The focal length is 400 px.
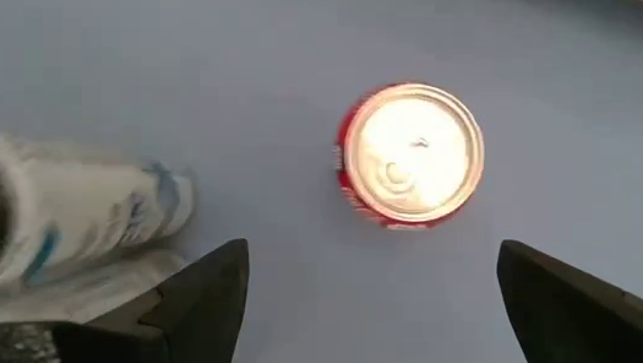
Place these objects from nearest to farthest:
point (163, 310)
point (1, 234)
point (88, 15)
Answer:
point (163, 310) → point (1, 234) → point (88, 15)

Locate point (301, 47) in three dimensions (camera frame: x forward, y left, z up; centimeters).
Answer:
(28.0, 1.3, 9.3)

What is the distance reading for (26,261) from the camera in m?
0.14

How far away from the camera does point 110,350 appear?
50 mm

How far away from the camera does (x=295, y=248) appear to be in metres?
0.28

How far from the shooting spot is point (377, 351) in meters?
0.27

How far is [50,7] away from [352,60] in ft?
0.71

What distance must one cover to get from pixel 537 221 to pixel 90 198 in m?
0.26

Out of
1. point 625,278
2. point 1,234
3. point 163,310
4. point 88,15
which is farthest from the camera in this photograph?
point 88,15

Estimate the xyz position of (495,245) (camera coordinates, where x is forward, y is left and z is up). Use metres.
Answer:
(0.266, -0.119, -0.044)

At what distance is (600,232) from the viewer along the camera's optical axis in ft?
0.86

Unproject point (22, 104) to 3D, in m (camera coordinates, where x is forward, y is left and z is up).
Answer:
(0.291, 0.211, 0.054)

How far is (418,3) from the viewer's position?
0.28 metres

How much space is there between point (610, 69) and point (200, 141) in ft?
0.94

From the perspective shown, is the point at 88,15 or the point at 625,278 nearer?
the point at 625,278

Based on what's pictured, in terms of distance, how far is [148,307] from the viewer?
0.223 ft

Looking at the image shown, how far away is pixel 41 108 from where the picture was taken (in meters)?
0.29

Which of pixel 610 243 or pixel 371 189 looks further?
pixel 610 243

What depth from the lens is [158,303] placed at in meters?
0.07

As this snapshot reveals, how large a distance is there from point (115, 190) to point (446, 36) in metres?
0.23

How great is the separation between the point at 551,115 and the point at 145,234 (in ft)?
0.90

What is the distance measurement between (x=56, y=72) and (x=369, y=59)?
22.1 cm

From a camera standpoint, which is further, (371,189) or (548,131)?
(548,131)
